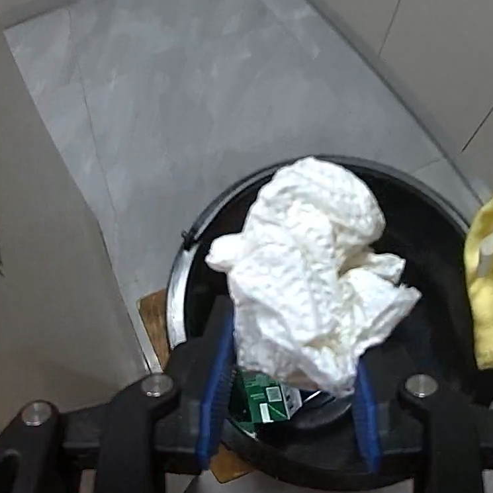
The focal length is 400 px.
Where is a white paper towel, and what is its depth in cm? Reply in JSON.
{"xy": [315, 298], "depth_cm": 9.0}
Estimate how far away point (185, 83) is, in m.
1.24
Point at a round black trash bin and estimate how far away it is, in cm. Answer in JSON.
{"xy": [417, 225], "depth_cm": 32.7}
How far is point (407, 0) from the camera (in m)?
1.05
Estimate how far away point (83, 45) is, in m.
1.29
